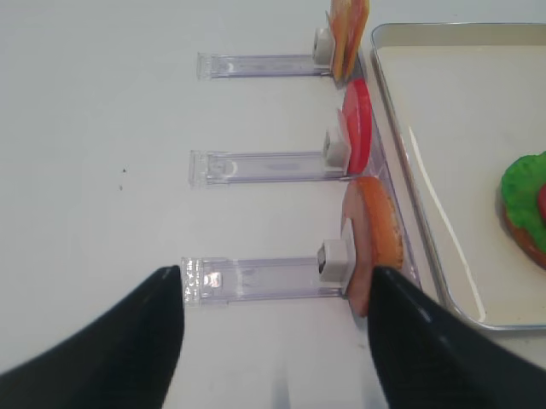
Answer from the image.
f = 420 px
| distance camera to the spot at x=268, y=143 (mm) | 417 |
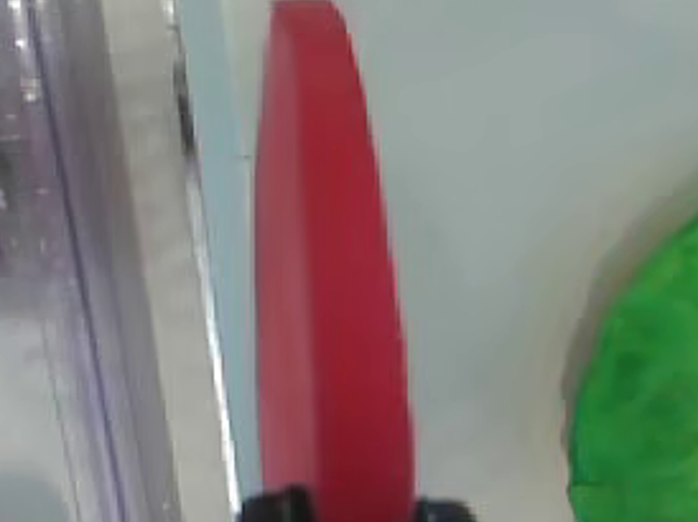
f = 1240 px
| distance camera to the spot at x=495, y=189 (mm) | 252 |
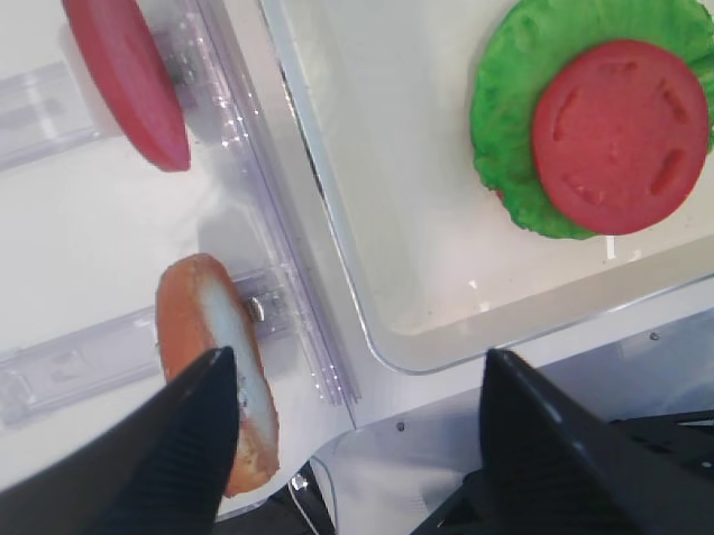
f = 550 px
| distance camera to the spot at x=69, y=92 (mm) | 231 |
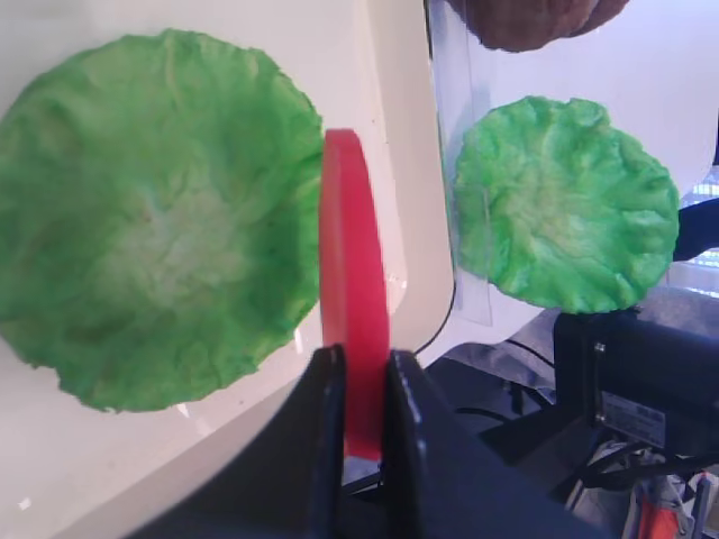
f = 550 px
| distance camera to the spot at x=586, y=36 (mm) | 387 |
